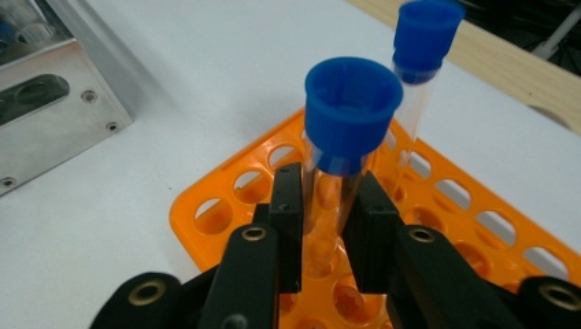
open gripper how much for the blue cap near (x=351, y=85) (cm)? -> about 1.3 centimetres
From end to end, how long is the blue cap near (x=351, y=85) (cm)? -> about 2.1 centimetres
Find the distance between the metal block near (x=63, y=113) and the orange rack near (x=511, y=251). Report lengths in cm. -> about 25.6 centimetres
